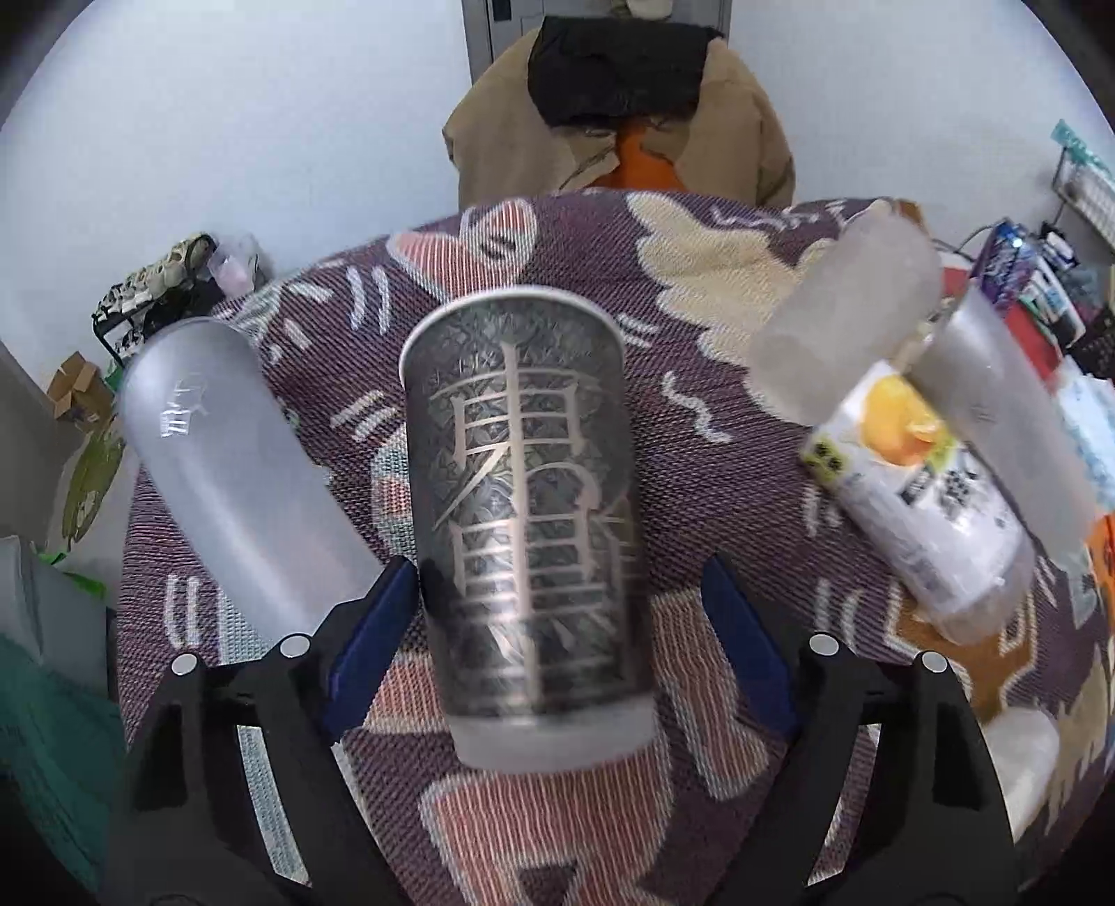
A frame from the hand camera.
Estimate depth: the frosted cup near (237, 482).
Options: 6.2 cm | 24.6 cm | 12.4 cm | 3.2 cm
12.4 cm
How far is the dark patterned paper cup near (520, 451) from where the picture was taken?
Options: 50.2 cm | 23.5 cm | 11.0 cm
11.0 cm
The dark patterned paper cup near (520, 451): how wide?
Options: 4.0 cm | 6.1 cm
6.1 cm
